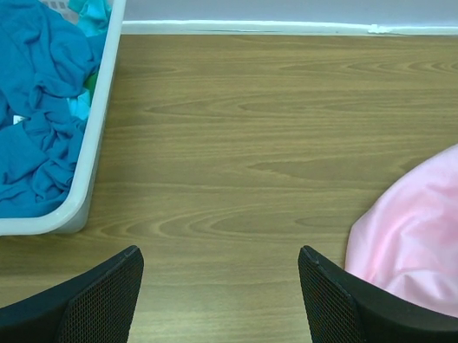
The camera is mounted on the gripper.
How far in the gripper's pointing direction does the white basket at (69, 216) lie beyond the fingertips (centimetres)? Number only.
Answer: 8.7
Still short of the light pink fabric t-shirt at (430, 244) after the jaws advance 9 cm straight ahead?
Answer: yes
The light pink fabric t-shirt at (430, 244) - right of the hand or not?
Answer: yes
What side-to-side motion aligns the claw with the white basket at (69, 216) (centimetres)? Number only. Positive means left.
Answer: 12.3
